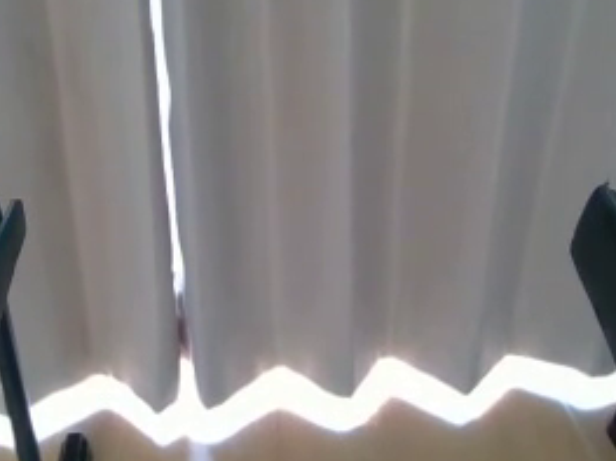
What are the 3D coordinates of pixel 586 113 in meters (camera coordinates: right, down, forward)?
(0.323, -0.137, 0.932)

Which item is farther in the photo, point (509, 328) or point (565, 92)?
point (509, 328)

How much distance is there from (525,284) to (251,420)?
0.420 m

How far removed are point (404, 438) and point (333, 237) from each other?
30.4 cm

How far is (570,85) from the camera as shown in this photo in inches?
36.03

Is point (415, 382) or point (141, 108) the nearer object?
point (141, 108)

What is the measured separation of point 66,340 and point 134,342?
0.096m

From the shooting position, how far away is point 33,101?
0.862 m

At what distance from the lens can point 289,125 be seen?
904 mm

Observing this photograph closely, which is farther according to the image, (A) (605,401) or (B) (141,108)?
(A) (605,401)

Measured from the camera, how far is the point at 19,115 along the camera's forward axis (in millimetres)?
861

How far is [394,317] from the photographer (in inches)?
41.98

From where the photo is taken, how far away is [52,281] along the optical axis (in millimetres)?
976

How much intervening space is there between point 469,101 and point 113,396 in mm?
627

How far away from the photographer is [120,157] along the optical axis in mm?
896

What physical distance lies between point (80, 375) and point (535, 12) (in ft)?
2.462

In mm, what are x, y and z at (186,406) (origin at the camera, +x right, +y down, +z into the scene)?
(-175, 249, 1062)

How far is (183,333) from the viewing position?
1.038m

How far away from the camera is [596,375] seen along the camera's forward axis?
112.8 centimetres

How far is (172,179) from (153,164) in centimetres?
3.1

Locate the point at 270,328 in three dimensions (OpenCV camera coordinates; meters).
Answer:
(-0.056, 0.136, 1.053)
